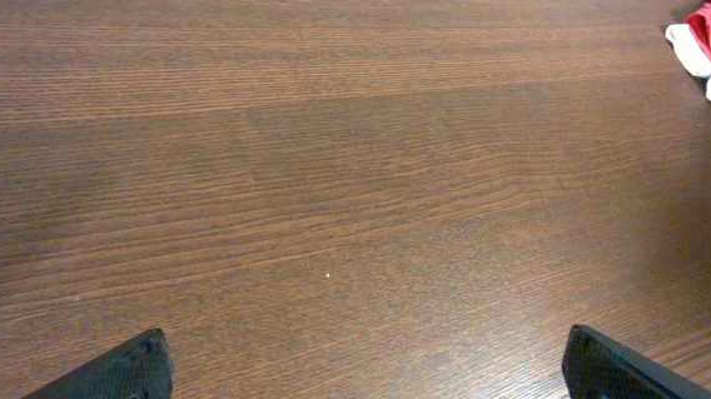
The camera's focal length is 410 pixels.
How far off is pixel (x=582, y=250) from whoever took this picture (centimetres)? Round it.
Approx. 31 cm.
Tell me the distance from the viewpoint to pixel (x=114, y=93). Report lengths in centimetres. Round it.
Approx. 25 cm.
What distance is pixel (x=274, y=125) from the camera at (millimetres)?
Approx. 271 mm.
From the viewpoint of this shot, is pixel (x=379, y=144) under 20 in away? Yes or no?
Yes.
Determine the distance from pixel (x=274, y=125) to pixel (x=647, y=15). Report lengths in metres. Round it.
Approx. 0.47 m.
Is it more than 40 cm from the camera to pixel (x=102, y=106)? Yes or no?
No.
